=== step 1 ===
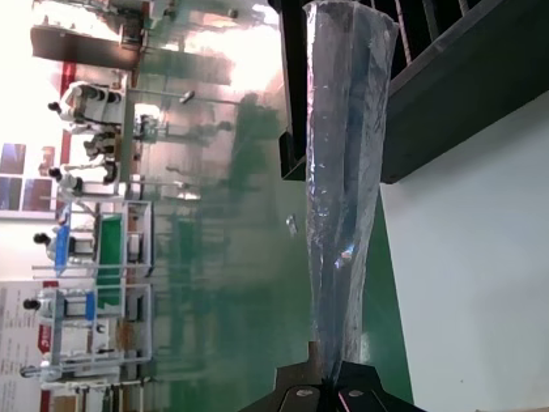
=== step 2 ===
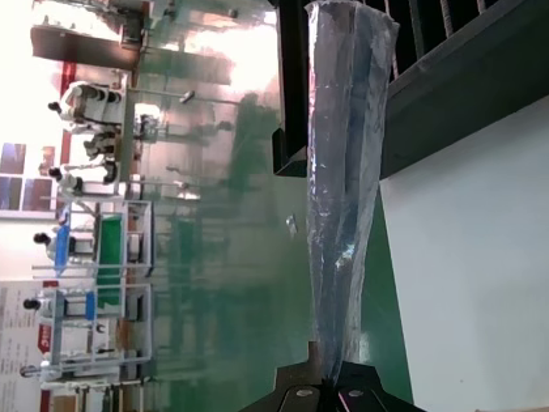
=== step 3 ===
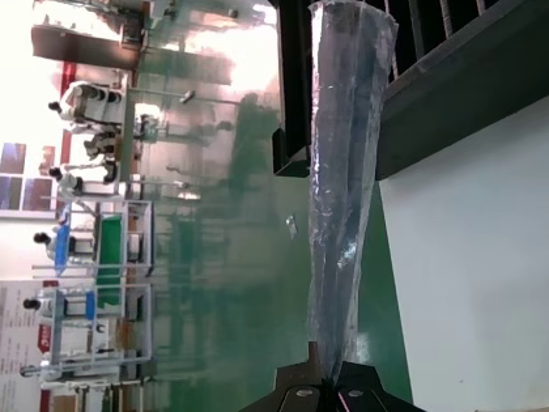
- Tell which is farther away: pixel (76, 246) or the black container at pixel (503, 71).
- pixel (76, 246)
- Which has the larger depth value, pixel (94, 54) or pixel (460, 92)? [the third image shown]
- pixel (94, 54)
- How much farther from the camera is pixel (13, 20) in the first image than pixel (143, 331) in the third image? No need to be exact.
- 94 centimeters
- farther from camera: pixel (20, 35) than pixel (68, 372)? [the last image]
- yep
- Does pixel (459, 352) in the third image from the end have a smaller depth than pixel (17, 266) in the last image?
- yep
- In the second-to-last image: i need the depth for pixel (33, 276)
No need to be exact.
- roughly 656 centimeters
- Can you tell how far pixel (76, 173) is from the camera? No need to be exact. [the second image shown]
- roughly 628 centimeters
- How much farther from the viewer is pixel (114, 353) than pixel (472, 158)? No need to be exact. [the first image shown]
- roughly 549 centimeters
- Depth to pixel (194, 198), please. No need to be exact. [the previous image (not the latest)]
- roughly 478 centimeters
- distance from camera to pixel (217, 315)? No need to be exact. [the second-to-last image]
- roughly 400 centimeters
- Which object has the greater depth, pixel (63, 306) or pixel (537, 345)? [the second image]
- pixel (63, 306)
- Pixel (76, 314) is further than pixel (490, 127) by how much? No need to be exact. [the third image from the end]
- roughly 559 centimeters
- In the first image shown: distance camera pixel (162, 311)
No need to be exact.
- roughly 574 centimeters
